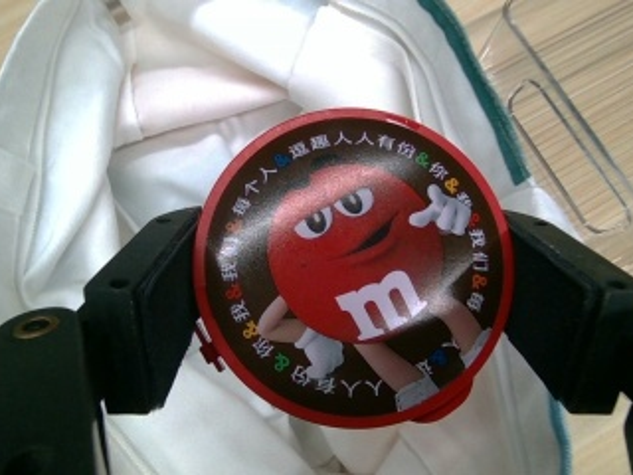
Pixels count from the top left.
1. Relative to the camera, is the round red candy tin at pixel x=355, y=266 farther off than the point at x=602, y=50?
Nope.
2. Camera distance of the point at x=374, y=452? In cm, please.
It's 21.4 cm away.
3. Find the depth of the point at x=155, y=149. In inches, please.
Somewhere near 10.2 in.
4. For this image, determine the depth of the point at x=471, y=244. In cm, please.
Estimated at 8.7 cm.
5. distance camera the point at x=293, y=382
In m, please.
Maybe 0.082 m.
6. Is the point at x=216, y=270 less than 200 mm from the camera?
Yep.
